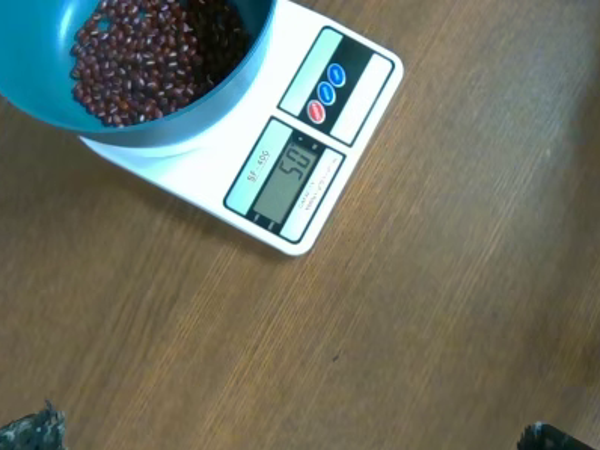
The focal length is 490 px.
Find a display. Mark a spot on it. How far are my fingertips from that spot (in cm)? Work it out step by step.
Where the fingertips would meet: at (293, 446), depth ≈ 9.5 cm
Display: at (299, 159), depth ≈ 31.8 cm
Forward = object depth - fingertip depth = 31.8 - 9.5 = 22.3 cm
Right of the fingertips ≈ 0.2 cm
Down from the fingertips ≈ -10.7 cm
Distance = √(forward² + right² + down²) = √(22.3² + 0.2² + (-10.7)²) = 24.7 cm
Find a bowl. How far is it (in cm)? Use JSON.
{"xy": [20, 30], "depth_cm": 28.1}
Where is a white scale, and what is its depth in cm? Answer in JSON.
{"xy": [261, 171], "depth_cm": 31.5}
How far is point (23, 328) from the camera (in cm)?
32.7
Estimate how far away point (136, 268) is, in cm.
33.0
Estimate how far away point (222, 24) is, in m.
0.307
